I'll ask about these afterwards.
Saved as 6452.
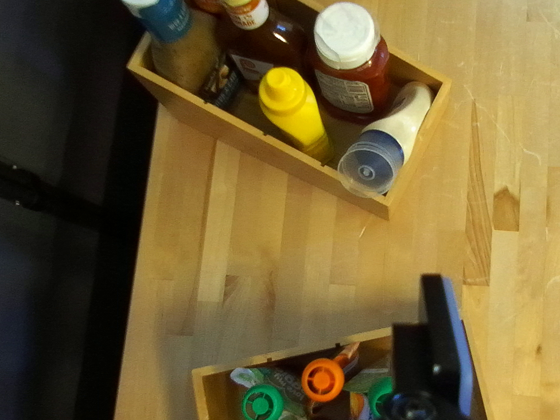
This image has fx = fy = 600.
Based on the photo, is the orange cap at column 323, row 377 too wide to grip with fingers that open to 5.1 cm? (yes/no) no
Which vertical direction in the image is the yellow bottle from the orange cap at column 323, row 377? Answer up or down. up
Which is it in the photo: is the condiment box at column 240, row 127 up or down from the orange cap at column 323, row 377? up
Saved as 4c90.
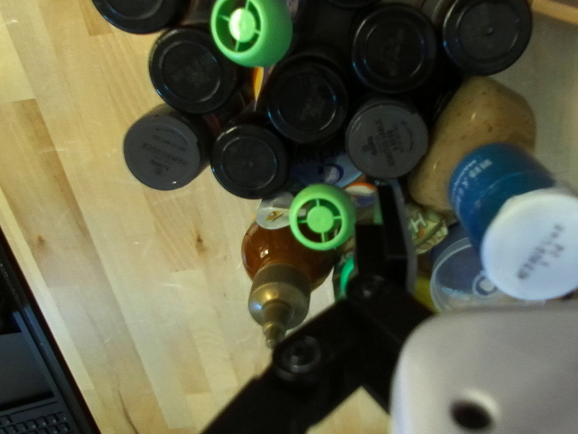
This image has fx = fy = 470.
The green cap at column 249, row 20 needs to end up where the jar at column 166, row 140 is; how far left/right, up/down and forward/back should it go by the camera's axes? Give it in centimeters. left by 5.4 cm / down by 4.1 cm / forward by 5.5 cm
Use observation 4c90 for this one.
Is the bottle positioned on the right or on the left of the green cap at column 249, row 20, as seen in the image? right
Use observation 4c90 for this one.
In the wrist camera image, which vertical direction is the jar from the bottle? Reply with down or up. down
